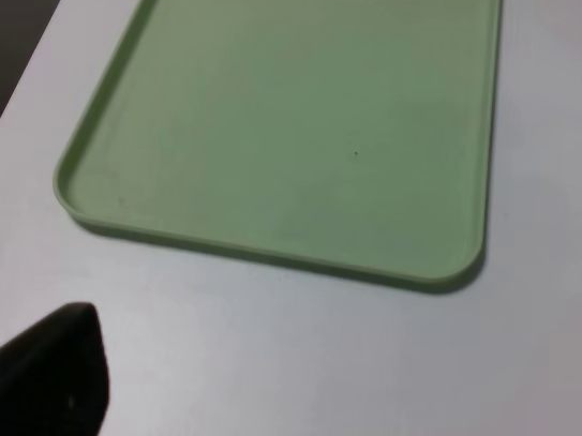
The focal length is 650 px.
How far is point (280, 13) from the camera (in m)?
0.51
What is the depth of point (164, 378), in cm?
35.0
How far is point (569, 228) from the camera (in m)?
0.41
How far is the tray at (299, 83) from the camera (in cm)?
45.3
